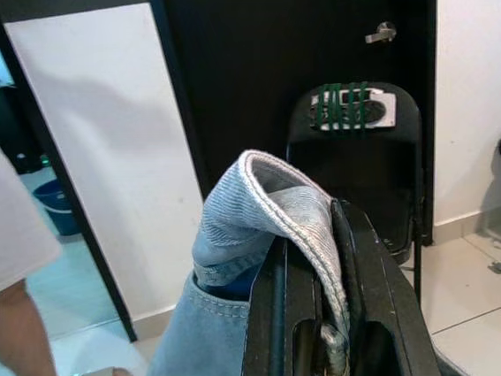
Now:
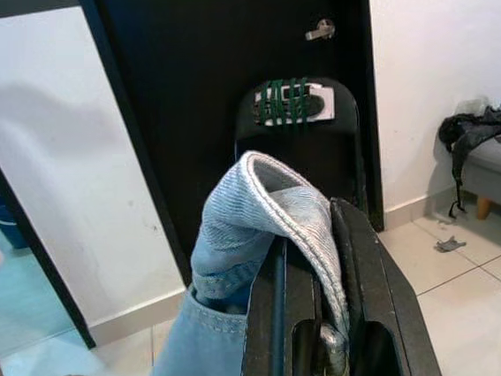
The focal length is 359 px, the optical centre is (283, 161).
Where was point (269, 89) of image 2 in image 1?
[326, 93]
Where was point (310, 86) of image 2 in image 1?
[371, 91]
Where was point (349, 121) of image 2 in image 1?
[410, 129]
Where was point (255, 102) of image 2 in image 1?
[312, 105]
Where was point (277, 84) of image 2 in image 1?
[335, 88]
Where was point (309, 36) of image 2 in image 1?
[369, 39]
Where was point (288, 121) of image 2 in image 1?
[345, 127]
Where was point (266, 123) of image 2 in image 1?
[322, 127]
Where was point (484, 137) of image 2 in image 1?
out of view
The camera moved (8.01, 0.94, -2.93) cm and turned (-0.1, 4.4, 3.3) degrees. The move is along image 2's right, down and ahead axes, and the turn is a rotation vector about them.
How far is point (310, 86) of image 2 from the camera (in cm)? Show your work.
Same point in image 1: (371, 91)
Lens distortion: small
Without the rotation = (371, 91) rotated by (0.1, -4.4, -3.3) degrees = (338, 87)
Disparity in x = 338 - 310 = 28 px
Pixels from centre = 338 - 283 = 55 px
Depth = (focal length * move right - pixels from centre * move ahead) / disparity = (359 * 8.01 - 55 * (-2.93)) / 28 = (2875.59 - (-161.15)) / 28 = 3036.74 / 28 = 108.5 cm
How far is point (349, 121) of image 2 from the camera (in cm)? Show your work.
Same point in image 1: (410, 129)
Lens distortion: small
Without the rotation = (410, 129) rotated by (0.1, -4.4, -3.3) degrees = (378, 123)
Disparity in x = 378 - 349 = 29 px
Pixels from centre = 378 - 283 = 95 px
Depth = (focal length * move right - pixels from centre * move ahead) / disparity = (359 * 8.01 - 95 * (-2.93)) / 29 = (2875.59 - (-278.35)) / 29 = 3153.94 / 29 = 108.8 cm
